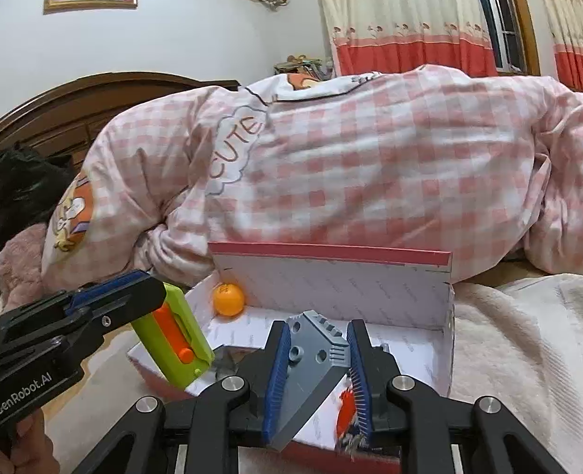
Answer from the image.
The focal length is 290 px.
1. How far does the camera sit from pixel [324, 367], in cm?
10.1 centimetres
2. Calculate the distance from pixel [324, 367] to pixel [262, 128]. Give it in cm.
32.1 centimetres
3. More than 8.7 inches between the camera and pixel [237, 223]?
yes
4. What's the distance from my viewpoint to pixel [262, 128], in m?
0.355 metres
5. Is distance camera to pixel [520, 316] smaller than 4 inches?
no
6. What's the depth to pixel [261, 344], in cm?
29.0 centimetres
